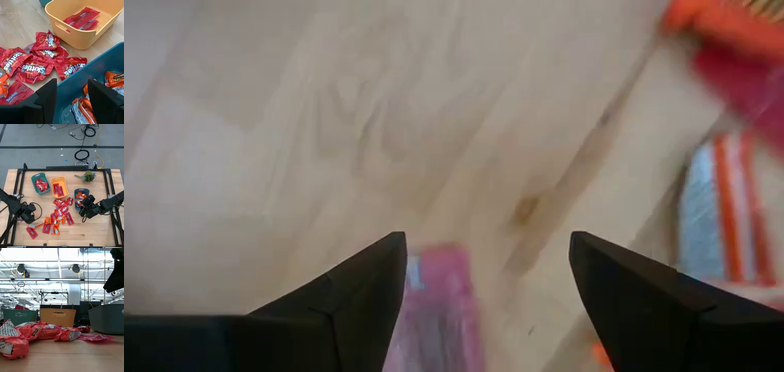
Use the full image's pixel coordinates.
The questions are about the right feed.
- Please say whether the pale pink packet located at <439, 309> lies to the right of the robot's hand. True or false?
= False.
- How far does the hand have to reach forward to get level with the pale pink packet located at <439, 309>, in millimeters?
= 44
